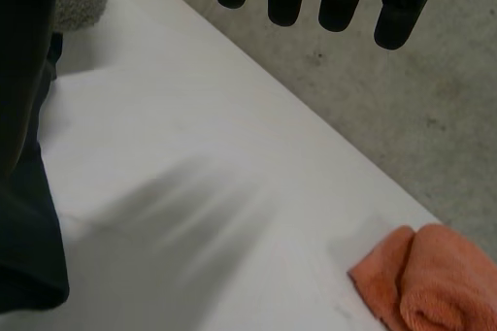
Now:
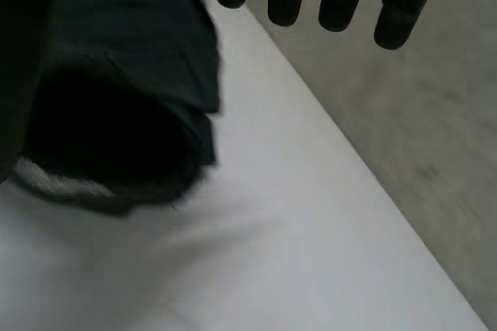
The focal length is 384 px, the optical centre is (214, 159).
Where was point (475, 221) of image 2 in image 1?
[365, 91]
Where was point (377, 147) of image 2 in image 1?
[267, 47]
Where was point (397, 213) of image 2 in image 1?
[299, 103]
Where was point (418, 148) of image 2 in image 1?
[303, 37]
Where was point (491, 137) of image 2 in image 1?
[361, 9]
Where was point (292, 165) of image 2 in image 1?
[182, 74]
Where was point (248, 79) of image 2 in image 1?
[118, 2]
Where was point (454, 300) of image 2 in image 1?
[362, 164]
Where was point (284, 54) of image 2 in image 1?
out of view
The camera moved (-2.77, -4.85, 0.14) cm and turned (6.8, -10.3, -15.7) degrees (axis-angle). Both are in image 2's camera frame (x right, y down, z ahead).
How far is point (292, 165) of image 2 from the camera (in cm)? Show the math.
In image 1: (182, 74)
Lens distortion: small
Corrected for the turn = (182, 74) rotated by (-6.8, 10.3, 15.7) degrees = (268, 124)
Parallax in y = 124 − 165 = -41 px
Pixels from centre = 124 − 159 = -35 px
Depth = (focal length × move down − pixels from centre × move ahead) / parallax = (384 × (-4.85) − (-35) × 0.14) / (-41) = (-1862.4 − (-4.9)) / (-41) = -1857.5 / (-41) = 45.3 cm
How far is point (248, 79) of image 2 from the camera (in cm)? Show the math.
In image 1: (118, 2)
Lens distortion: small
Corrected for the turn = (118, 2) rotated by (-6.8, 10.3, 15.7) degrees = (228, 45)
Parallax in y = 45 − 79 = -34 px
Pixels from centre = 45 − 159 = -114 px
Depth = (focal length × move down − pixels from centre × move ahead) / parallax = (384 × (-4.85) − (-114) × 0.14) / (-34) = (-1862.4 − (-15.96)) / (-34) = -1846.44 / (-34) = 54.3 cm
